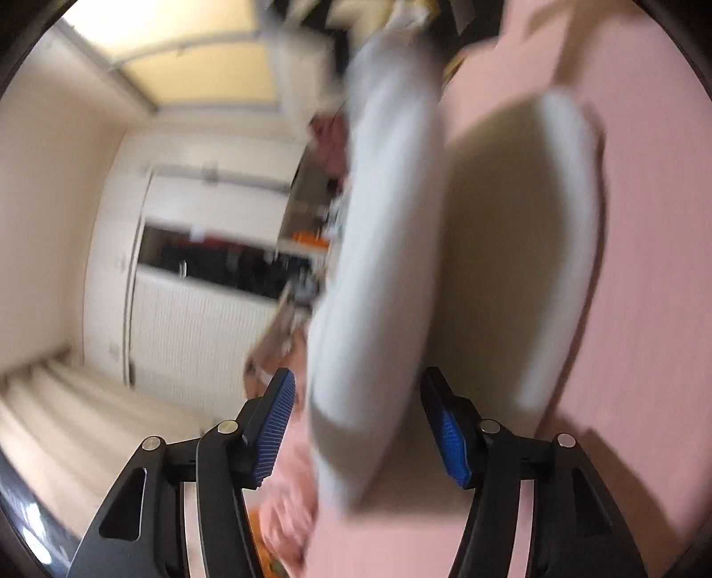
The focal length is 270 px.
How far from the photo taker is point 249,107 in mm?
1179

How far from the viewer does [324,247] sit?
1550 mm

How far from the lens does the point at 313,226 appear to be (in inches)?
64.54

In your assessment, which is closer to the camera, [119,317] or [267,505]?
[267,505]

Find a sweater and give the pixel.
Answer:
(378, 267)

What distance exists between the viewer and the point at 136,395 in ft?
4.52

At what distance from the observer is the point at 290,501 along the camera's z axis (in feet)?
1.77

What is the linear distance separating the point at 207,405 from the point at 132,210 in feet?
4.66

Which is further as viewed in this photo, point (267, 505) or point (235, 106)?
point (235, 106)

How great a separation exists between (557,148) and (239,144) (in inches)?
67.53

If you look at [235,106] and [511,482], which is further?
[235,106]

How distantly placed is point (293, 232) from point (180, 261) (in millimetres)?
762

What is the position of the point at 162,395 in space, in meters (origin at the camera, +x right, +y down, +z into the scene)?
(-1.366, 0.662, 1.511)

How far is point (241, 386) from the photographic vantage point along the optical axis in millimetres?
1572

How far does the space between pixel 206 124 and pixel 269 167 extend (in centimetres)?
54.0

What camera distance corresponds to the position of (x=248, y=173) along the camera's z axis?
4.501ft

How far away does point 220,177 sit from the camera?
1.36 m

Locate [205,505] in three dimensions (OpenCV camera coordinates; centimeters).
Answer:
(-3.3, 4.5, 4.2)
